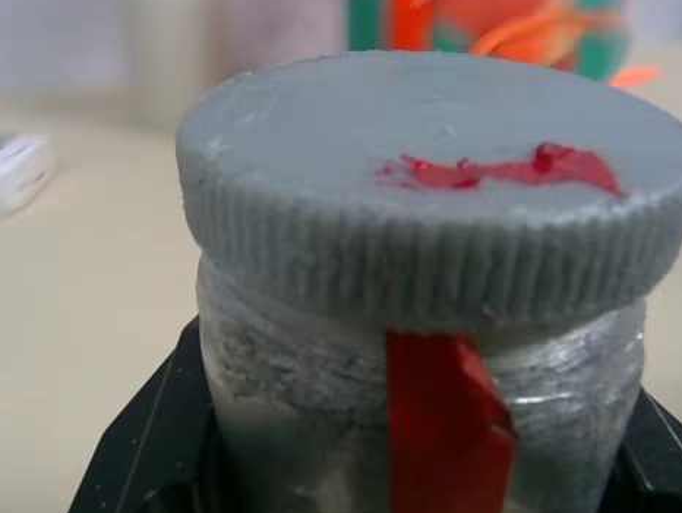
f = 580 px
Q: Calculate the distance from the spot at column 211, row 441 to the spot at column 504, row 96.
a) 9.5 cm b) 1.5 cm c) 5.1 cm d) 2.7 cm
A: c)
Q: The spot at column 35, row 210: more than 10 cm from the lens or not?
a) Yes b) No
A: a)
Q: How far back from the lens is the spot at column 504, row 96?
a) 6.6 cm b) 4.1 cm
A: a)
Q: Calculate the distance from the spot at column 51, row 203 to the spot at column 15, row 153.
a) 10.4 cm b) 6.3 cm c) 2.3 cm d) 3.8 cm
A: d)
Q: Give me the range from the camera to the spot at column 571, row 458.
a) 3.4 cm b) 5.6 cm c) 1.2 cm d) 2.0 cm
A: b)
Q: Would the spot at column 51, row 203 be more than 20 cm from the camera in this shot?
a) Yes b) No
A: a)
